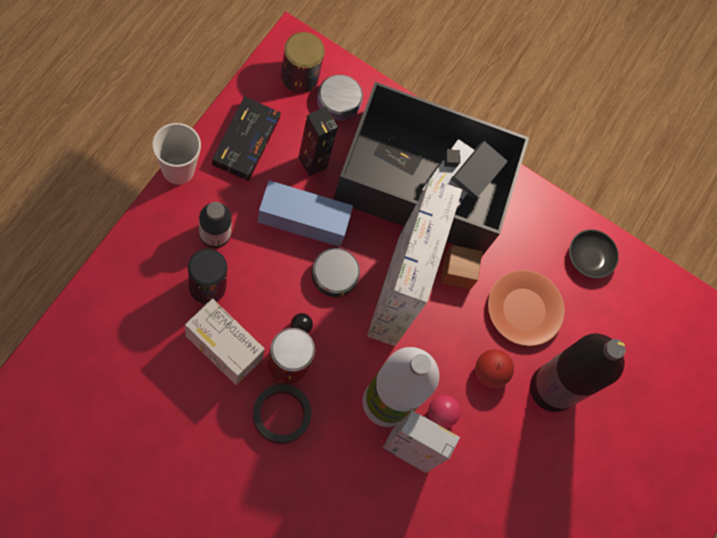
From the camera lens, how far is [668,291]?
2001 millimetres

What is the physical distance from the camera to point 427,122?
1.982 metres

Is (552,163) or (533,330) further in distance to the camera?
(552,163)

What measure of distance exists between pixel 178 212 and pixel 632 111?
1.564m

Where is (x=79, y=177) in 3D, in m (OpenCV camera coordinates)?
(-0.713, -0.235, 2.690)

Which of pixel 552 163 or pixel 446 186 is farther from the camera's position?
pixel 552 163

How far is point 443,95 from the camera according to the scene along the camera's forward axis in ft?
9.535

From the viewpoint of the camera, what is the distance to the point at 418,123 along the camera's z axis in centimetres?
199.7

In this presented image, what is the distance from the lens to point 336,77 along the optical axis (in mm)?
2003

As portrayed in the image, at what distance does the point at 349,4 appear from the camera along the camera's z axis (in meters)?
2.953

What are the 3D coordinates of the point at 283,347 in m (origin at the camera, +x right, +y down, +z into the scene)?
(-0.125, 0.131, 1.753)

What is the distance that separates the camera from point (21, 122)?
8.902 feet

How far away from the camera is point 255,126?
1.956 meters

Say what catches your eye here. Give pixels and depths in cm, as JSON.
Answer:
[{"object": "block", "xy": [479, 169], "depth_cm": 189.5}]

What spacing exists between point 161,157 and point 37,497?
0.625 m

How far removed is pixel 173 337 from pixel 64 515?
0.345 m

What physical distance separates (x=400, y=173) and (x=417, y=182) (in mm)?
36

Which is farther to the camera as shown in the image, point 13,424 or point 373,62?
point 373,62
